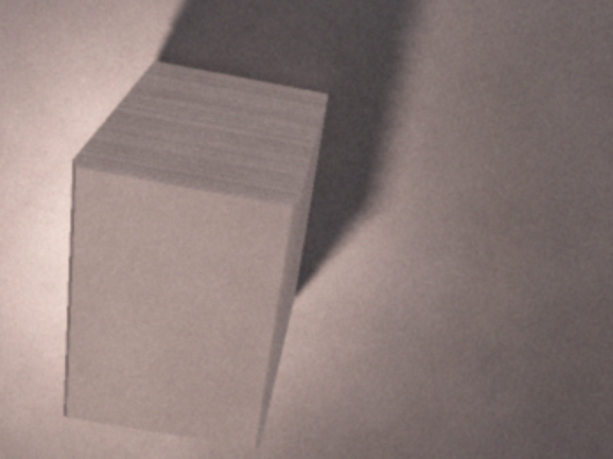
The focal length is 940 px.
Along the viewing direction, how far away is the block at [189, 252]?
~24.5 cm
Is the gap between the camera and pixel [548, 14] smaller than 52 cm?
Yes
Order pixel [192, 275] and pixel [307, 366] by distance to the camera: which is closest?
Pixel [192, 275]
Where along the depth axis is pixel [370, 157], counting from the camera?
~31.4 cm
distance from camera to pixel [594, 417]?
~35.5 cm
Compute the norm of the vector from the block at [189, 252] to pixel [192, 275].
~0.7 cm
